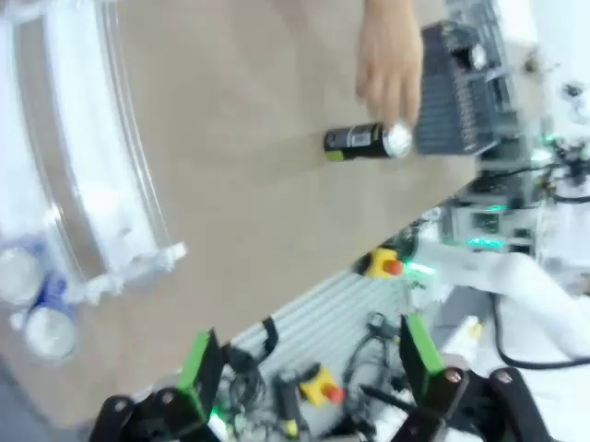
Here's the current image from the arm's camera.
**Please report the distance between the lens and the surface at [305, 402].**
It's about 77.0 cm away.

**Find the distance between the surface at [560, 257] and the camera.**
About 196.8 cm.

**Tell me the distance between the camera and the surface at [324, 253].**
I'd say 57.8 cm.

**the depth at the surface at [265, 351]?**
Maybe 69.2 cm.

